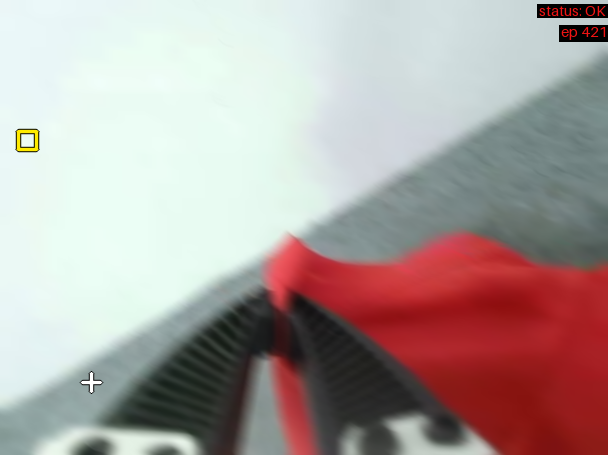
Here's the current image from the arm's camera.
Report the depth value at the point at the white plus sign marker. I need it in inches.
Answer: I'd estimate 16.5 inches.
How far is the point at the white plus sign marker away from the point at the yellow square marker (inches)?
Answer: Approximately 10.0 inches.
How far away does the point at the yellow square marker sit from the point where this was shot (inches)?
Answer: It's about 10.8 inches away.
